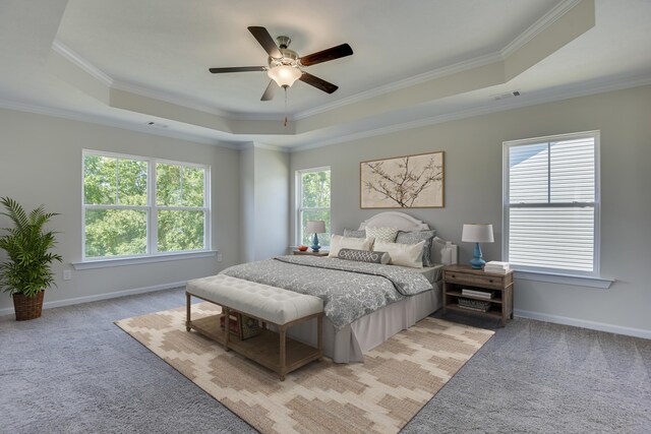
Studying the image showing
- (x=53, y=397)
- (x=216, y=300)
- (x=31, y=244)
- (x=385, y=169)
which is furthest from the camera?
(x=385, y=169)

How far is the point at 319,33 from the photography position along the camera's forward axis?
2930 millimetres

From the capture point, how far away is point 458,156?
4332 millimetres

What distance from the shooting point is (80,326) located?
353 cm

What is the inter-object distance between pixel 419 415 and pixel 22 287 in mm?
4340

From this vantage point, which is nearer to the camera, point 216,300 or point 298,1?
point 298,1

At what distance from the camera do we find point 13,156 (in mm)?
3936

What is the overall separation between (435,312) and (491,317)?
621 mm

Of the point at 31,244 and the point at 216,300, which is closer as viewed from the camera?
the point at 216,300

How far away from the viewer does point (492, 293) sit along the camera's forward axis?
12.0ft

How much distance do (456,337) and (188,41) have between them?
3.84 metres

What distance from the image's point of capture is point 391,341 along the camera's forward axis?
3.15 meters

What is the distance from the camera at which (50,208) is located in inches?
165

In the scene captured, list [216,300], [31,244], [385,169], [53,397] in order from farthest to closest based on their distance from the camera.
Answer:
[385,169] > [31,244] > [216,300] > [53,397]

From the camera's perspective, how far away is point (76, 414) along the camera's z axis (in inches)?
80.4

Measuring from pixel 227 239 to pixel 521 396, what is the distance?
5.03m

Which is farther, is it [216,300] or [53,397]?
[216,300]

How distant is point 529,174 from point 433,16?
2211 mm

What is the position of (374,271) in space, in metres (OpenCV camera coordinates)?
(0.52, 0.57, 3.41)

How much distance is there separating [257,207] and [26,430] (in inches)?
169

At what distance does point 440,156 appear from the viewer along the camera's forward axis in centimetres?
446

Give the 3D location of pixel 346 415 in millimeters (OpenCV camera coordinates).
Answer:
(129, 1226, 2018)

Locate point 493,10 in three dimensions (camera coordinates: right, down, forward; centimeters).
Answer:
(134, -164, 260)
